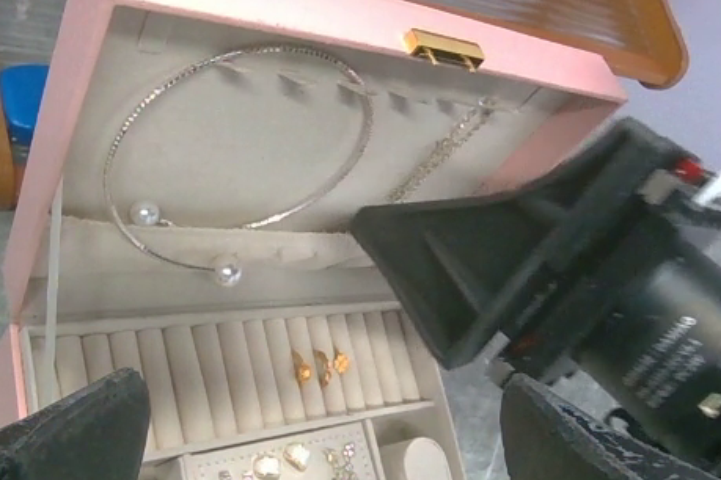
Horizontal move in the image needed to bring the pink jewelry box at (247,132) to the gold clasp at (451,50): right.
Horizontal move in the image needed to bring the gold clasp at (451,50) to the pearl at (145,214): left.
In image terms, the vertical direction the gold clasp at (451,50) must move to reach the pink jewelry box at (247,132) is down.
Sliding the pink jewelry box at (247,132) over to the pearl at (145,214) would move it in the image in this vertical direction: down.
